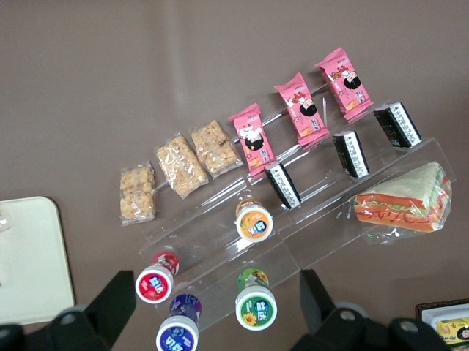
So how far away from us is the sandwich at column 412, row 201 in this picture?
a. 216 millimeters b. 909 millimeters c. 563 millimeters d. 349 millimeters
d. 349 millimeters
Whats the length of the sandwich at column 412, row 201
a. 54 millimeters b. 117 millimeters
b. 117 millimeters
